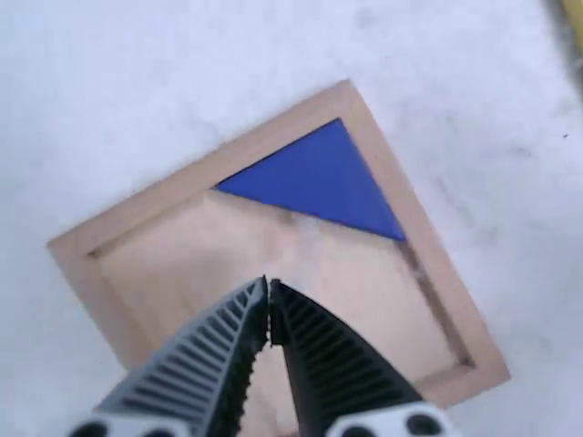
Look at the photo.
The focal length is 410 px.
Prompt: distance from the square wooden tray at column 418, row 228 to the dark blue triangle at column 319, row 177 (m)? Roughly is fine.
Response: About 0.04 metres

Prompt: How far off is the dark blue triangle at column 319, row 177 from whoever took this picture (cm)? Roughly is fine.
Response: About 14 centimetres

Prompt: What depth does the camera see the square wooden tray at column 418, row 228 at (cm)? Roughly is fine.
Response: About 14 centimetres

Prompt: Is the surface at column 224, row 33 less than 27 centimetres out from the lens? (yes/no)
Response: Yes

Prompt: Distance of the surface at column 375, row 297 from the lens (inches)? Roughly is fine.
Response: About 6 inches

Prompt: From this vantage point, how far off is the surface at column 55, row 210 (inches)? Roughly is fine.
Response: About 6 inches

